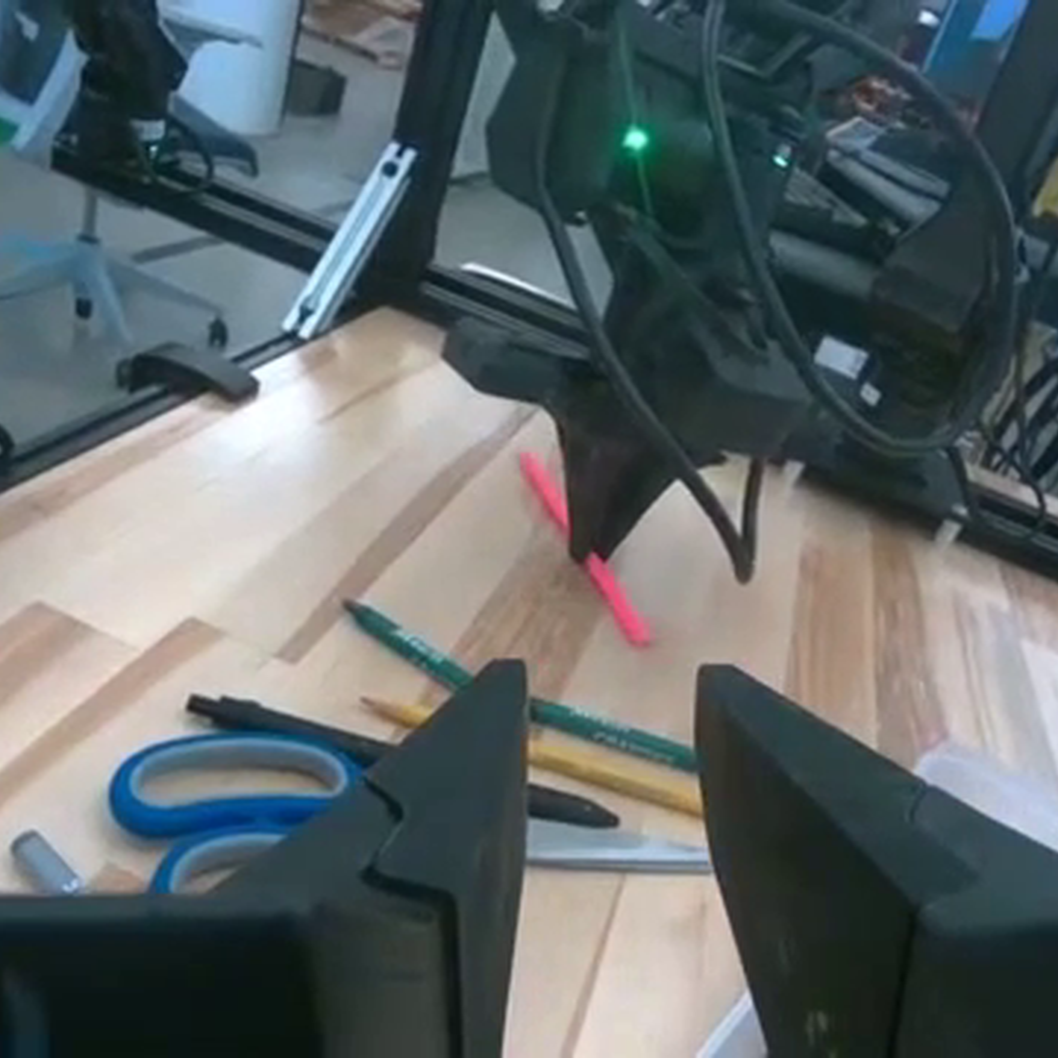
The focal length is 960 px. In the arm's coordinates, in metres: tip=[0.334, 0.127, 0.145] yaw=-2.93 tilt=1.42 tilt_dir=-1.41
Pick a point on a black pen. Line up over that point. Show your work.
Black pen: at (236, 715)
Where the gripper would land: below the picture
Gap right in the picture ≈ -0.055 m
Gap up in the picture ≈ 0.151 m
Picture right, in the arm's axes = (cos(yaw), sin(yaw)) = (cos(-2.93), sin(-2.93)) = (-0.978, -0.210)
Picture up, in the arm's axes = (-sin(yaw), cos(yaw)) = (0.210, -0.978)
Move = gap right × picture right + gap up × picture up = -0.055 × (-0.978, -0.210) + 0.151 × (0.210, -0.978) = (0.085, -0.136) m
Target = tip + move = (0.334, 0.127) + (0.085, -0.136) = (0.419, -0.009) m
Distance to move = √(0.085² + (-0.136)²) = 0.160 m
Already lined up (within 0.02 m)? 0.160 ≥ 0.02, so no
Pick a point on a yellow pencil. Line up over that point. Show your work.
Yellow pencil: at (583, 765)
Where the gripper would land: below the picture
Gap right in the picture ≈ 0.065 m
Gap up in the picture ≈ 0.169 m
Picture right, in the arm's axes = (cos(yaw), sin(yaw)) = (cos(-2.93), sin(-2.93)) = (-0.978, -0.210)
Picture up, in the arm's axes = (-sin(yaw), cos(yaw)) = (0.210, -0.978)
Move = gap right × picture right + gap up × picture up = 0.065 × (-0.978, -0.210) + 0.169 × (0.210, -0.978) = (-0.028, -0.179) m
Target = tip + move = (0.334, 0.127) + (-0.028, -0.179) = (0.306, -0.052) m
Distance to move = √((-0.028)² + (-0.179)²) = 0.181 m
Already lined up (within 0.02 m)? 0.181 ≥ 0.02, so no
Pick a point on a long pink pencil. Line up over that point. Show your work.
Long pink pencil: at (609, 586)
Where the gripper would land: below the picture
Gap right in the picture ≈ 0.083 m
Gap up in the picture ≈ 0.291 m
Picture right, in the arm's axes = (cos(yaw), sin(yaw)) = (cos(-2.93), sin(-2.93)) = (-0.978, -0.210)
Picture up, in the arm's axes = (-sin(yaw), cos(yaw)) = (0.210, -0.978)
Move = gap right × picture right + gap up × picture up = 0.083 × (-0.978, -0.210) + 0.291 × (0.210, -0.978) = (-0.020, -0.302) m
Target = tip + move = (0.334, 0.127) + (-0.020, -0.302) = (0.314, -0.175) m
Distance to move = √((-0.020)² + (-0.302)²) = 0.303 m
Already lined up (within 0.02 m)? 0.303 ≥ 0.02, so no
